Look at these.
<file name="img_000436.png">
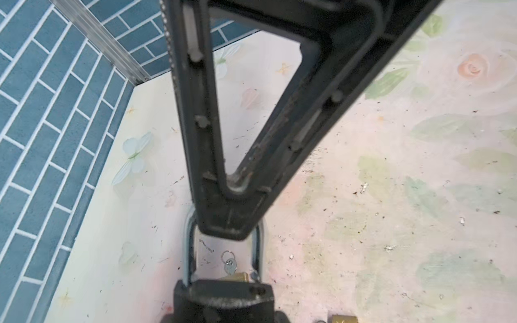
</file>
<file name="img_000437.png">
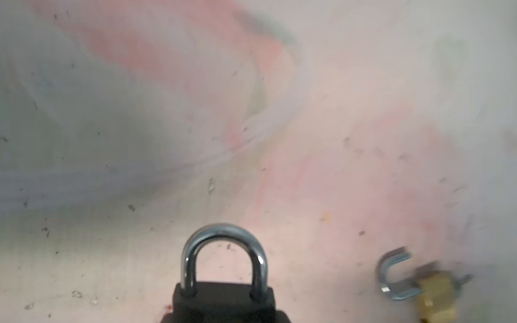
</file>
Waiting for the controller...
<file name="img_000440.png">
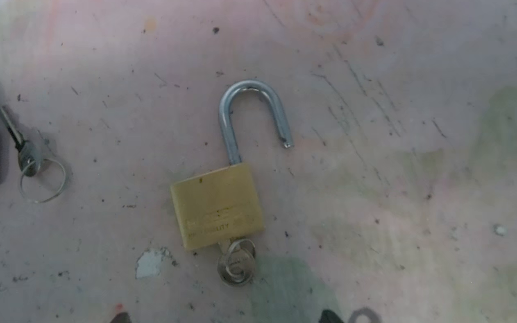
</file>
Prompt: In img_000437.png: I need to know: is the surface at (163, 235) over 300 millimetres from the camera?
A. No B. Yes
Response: A. No

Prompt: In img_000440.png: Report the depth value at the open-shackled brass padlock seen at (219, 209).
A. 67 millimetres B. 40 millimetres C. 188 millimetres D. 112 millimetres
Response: D. 112 millimetres

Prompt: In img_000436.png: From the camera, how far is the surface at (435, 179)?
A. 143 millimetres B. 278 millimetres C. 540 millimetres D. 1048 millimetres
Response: B. 278 millimetres

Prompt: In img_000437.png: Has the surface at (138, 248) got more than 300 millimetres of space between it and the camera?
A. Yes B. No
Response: B. No

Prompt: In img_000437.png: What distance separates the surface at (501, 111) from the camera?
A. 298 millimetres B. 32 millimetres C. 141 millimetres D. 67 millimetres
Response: A. 298 millimetres

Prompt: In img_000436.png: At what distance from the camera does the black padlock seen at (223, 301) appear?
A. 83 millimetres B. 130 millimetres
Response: A. 83 millimetres

